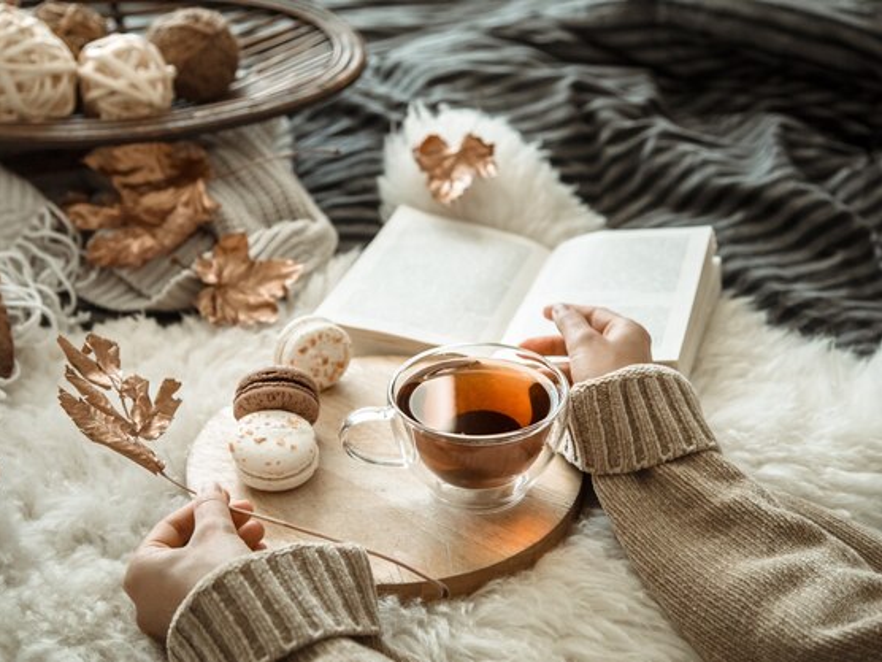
The z-distance from the camera to the brown wicker ball at (197, 51) is 1.196 metres.
The range from the camera to the point at (138, 483) is 0.969 metres.
Looking at the wicker ball at (124, 78) and the wooden serving tray at (394, 500), what sits nearer the lens is the wooden serving tray.
The camera is separated from the open book at (519, 283) by 1.148 metres.
The glass cup of tea at (471, 423) lies at roughly 0.934 metres from the camera.
The depth at the point at (164, 246) is 1.173 metres.
